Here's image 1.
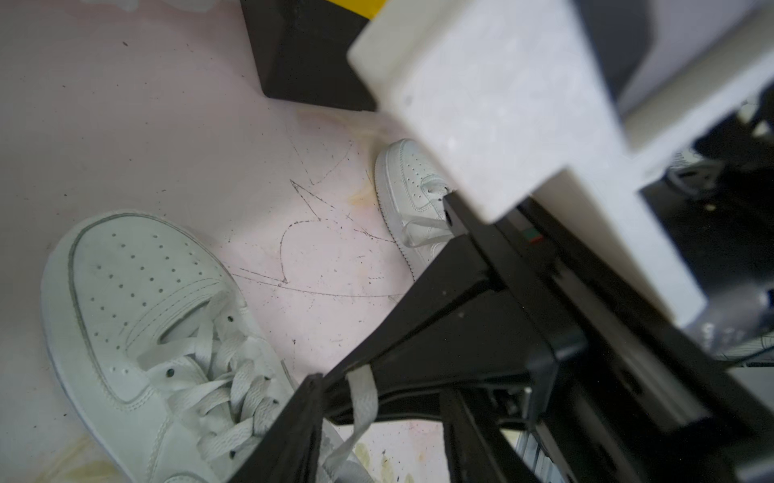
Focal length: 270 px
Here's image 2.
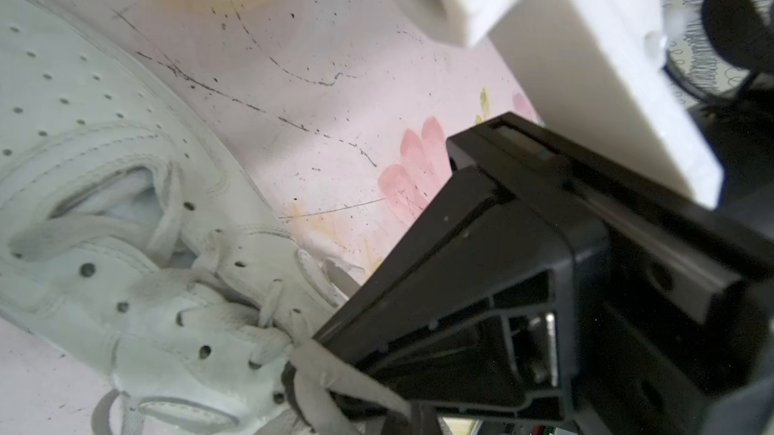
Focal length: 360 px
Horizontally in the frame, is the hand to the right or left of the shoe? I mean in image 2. right
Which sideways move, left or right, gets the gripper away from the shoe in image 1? right
